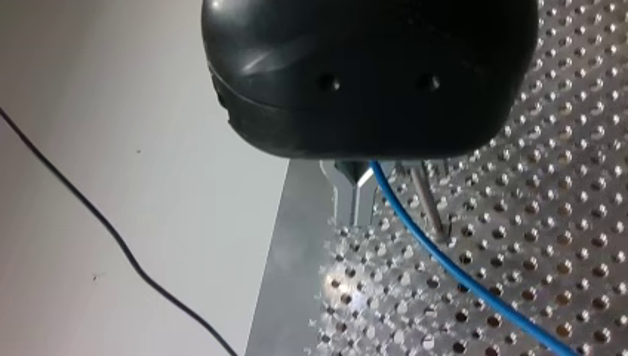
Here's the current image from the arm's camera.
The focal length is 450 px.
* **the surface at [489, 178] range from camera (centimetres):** 33.0
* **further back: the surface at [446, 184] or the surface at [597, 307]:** surface at [446, 184]
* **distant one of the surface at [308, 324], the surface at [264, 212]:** surface at [264, 212]
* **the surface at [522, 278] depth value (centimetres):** 29.7
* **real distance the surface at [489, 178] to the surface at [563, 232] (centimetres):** 6.0
